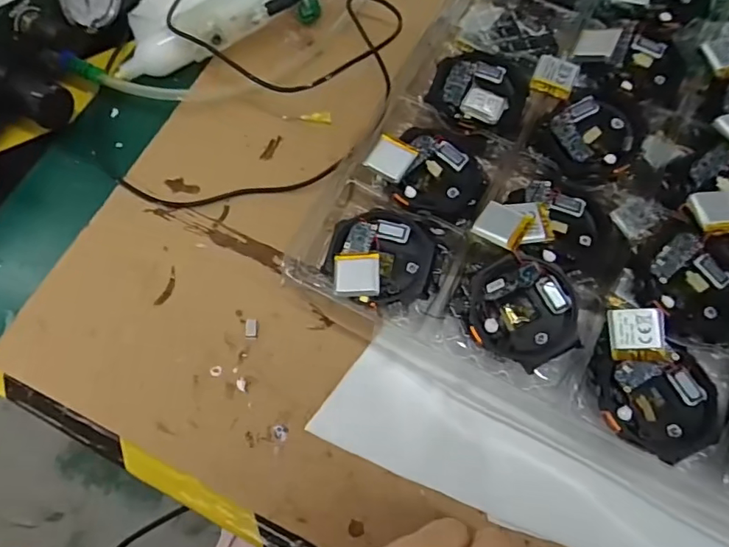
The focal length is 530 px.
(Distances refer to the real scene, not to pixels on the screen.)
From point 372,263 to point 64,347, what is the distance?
173mm

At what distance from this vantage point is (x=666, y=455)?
0.744ft

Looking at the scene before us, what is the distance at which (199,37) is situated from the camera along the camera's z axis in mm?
325

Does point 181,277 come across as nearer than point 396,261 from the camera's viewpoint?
No

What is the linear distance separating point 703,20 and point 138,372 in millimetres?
381

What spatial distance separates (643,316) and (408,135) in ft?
0.479

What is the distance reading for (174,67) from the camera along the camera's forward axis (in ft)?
1.136

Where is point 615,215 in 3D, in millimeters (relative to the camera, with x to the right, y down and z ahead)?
(132, -31, 279)

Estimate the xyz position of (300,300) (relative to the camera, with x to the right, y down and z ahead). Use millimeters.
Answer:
(-36, 15, 289)

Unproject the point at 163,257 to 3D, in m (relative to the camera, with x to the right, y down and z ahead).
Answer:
(-0.115, -0.009, 0.299)

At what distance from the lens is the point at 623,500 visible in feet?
0.817

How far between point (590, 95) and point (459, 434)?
19.6cm

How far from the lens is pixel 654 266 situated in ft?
0.848

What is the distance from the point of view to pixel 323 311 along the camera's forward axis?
0.938 ft

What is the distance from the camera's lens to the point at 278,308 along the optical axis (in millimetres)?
287

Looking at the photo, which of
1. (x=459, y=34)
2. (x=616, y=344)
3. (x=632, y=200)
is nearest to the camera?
(x=616, y=344)

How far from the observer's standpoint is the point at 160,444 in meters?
0.262

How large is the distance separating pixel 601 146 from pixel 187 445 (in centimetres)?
26.8

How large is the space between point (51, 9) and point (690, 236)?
15.00 inches

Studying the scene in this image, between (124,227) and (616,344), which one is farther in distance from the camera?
(124,227)

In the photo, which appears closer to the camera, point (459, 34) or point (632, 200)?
point (632, 200)

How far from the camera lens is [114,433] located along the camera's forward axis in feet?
0.873

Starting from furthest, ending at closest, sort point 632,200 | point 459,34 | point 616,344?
point 459,34 → point 632,200 → point 616,344
